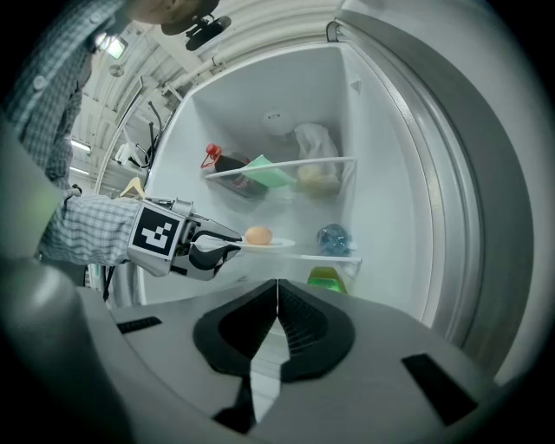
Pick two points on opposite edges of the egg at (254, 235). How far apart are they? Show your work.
Actual size ≈ 5.4 cm
Opposite edges: (245, 235), (271, 235)
Apparent size = 271 - 245 = 26 px
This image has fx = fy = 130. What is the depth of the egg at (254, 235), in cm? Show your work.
Depth = focal length · actual size / apparent size = 130 · 5.4 / 26 = 27.0 cm
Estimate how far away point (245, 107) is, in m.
0.327
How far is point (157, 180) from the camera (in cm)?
23.0
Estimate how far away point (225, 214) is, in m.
0.472
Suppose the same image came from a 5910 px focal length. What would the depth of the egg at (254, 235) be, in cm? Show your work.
Depth = focal length · actual size / apparent size = 5910 · 5.4 / 26 = 1227.5 cm
